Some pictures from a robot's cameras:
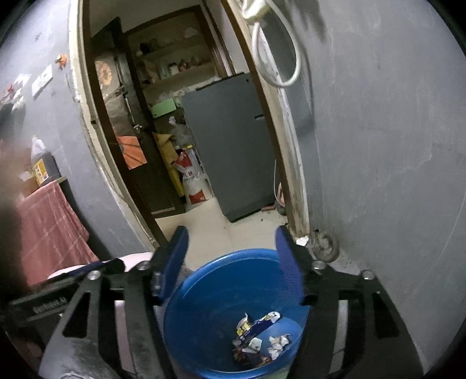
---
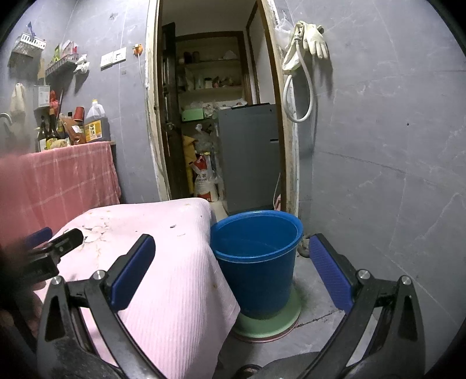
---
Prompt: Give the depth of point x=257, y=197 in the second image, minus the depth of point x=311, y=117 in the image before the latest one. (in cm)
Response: 75.8 cm

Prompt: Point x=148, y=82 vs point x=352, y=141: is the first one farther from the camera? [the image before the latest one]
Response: yep

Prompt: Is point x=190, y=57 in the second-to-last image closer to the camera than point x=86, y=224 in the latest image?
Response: nope

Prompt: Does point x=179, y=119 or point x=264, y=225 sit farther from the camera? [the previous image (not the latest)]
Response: point x=179, y=119

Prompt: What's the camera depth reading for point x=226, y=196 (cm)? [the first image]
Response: 110.4 cm

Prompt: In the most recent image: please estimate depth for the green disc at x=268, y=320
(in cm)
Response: 46.3 cm

